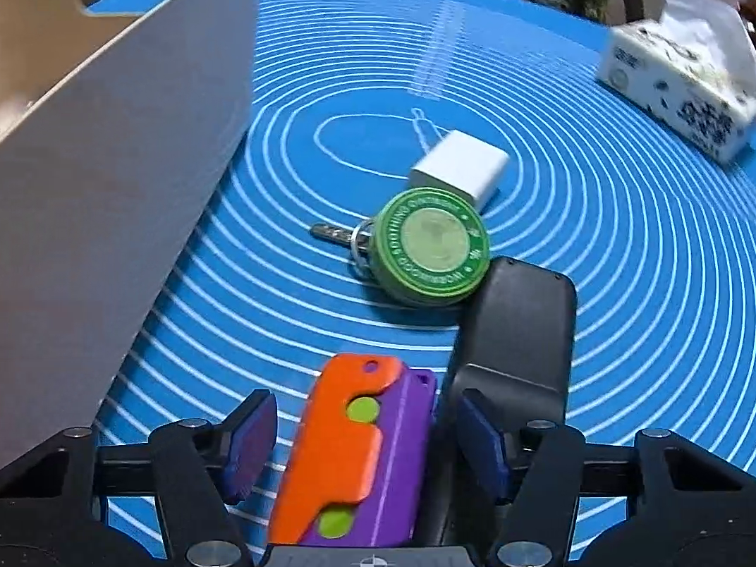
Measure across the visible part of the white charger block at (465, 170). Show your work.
Real size ≈ 3.8 cm
Edge pixels: (426, 154), (497, 184)
Apparent size = sqrt((497 - 426)^2 + (184 - 154)^2) = 77 px
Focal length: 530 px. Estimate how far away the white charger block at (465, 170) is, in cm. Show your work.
Distance = focal length * real size / apparent size = 530 * 3.8 / 77 = 26.2 cm
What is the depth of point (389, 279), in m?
0.208
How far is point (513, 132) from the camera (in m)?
0.323
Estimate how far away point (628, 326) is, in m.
0.226
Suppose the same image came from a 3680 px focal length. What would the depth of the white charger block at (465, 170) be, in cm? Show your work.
Distance = focal length * real size / apparent size = 3680 * 3.8 / 77 = 181.6 cm
